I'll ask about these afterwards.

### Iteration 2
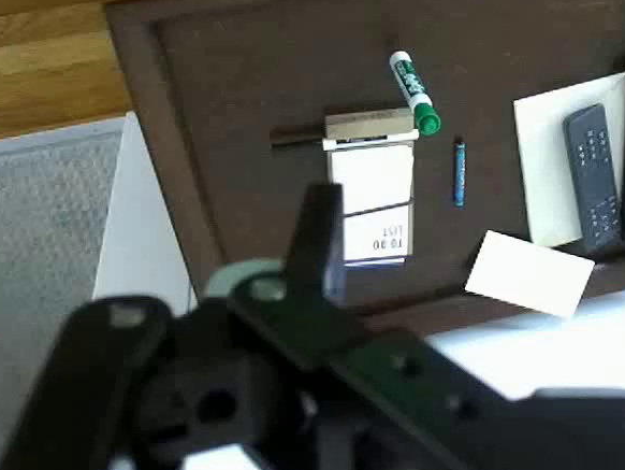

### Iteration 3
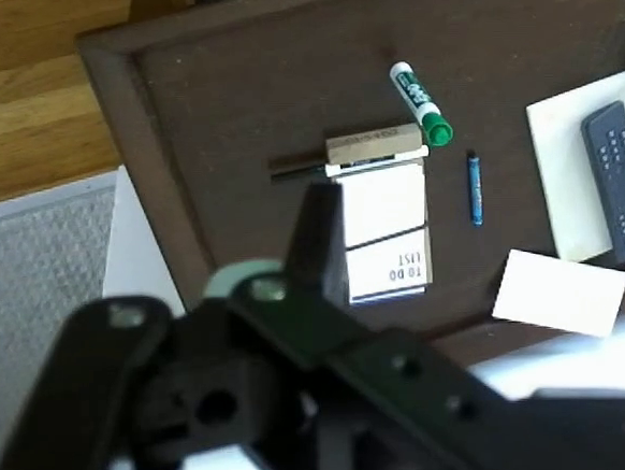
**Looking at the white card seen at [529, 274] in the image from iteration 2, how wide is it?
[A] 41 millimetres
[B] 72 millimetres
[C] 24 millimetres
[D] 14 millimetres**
B

